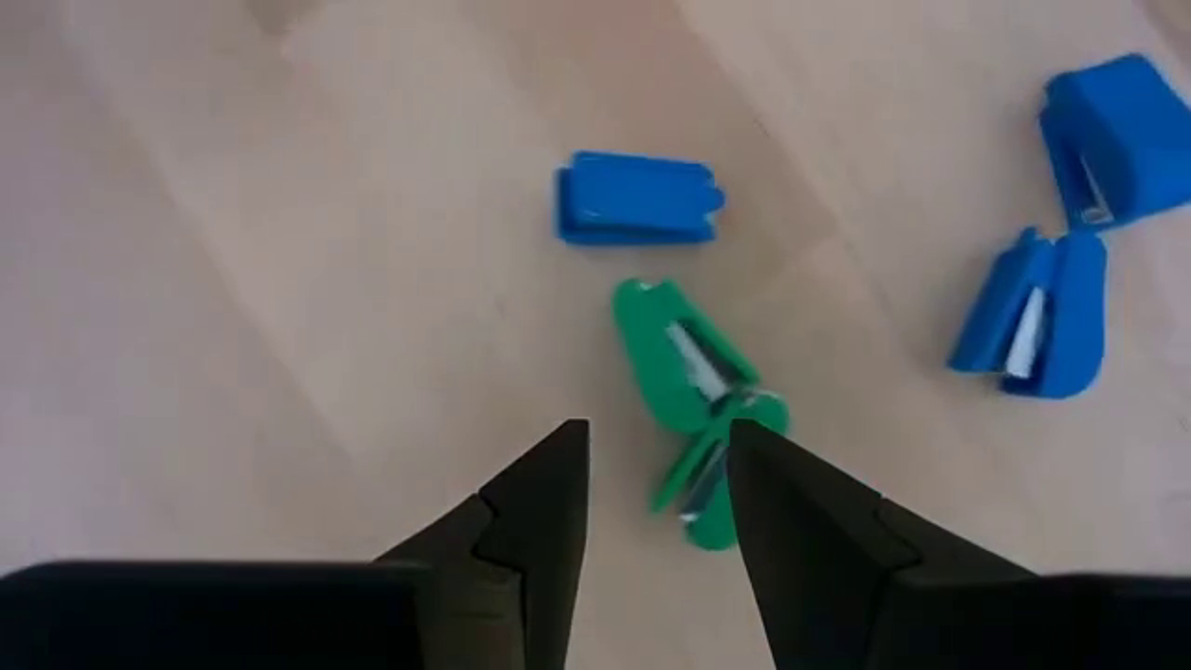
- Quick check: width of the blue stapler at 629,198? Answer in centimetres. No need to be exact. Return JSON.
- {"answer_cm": 2}
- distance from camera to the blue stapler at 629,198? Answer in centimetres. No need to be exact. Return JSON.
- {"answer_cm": 14}
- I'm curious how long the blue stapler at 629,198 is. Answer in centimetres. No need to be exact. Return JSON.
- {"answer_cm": 4}
